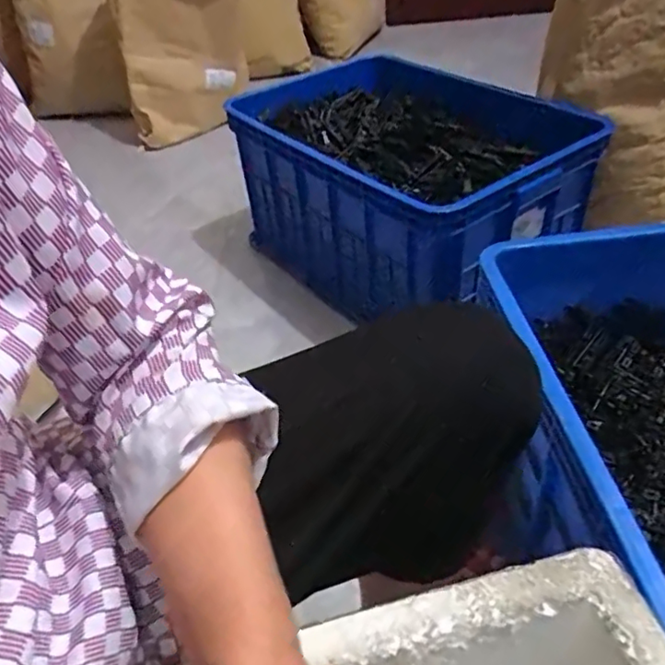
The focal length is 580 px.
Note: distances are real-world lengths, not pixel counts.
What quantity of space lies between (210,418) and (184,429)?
0.013 meters

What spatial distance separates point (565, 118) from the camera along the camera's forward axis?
95.1cm

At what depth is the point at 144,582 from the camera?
1.100 ft

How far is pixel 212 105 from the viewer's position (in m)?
1.648

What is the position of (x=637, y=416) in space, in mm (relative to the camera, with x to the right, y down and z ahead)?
(348, 96, 666)

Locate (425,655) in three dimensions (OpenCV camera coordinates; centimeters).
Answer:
(5.3, 18.5, 33.4)

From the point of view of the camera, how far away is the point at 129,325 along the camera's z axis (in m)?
0.303

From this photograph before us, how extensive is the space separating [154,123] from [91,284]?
59.00 inches

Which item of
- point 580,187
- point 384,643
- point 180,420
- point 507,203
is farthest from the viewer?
point 580,187

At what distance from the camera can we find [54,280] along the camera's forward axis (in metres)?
0.274

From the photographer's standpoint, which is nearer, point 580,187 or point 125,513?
point 125,513

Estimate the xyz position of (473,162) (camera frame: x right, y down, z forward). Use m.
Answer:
(0.247, -0.296, 1.018)

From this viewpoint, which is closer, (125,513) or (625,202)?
(125,513)

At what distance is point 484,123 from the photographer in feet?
3.448

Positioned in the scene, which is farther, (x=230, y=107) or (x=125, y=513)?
(x=230, y=107)

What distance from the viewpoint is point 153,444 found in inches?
11.35

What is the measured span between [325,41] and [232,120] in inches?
46.48

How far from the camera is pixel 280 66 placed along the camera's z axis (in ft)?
6.482

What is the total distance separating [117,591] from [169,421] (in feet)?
0.318

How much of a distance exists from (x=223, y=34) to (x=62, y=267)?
4.985 feet

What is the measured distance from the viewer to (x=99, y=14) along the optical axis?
1.489 meters

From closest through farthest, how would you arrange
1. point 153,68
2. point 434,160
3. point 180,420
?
point 180,420
point 434,160
point 153,68

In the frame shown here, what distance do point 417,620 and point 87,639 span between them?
17.4cm
